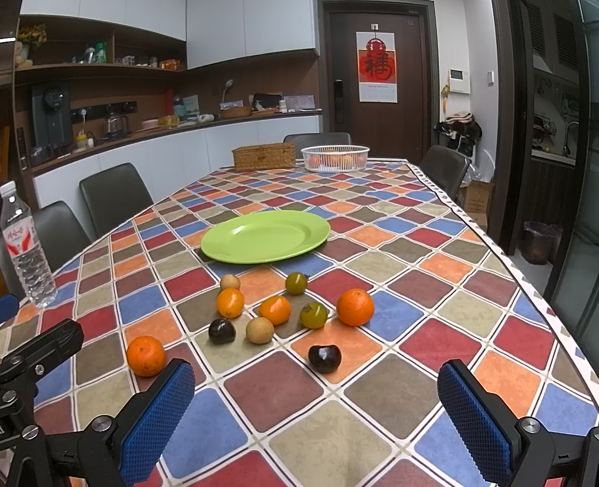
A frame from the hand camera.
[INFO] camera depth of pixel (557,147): 1.854 m
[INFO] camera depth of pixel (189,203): 0.824 m
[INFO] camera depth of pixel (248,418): 0.203 m
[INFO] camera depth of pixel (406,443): 0.169 m
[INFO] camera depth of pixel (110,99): 1.568 m
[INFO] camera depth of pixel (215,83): 2.263 m
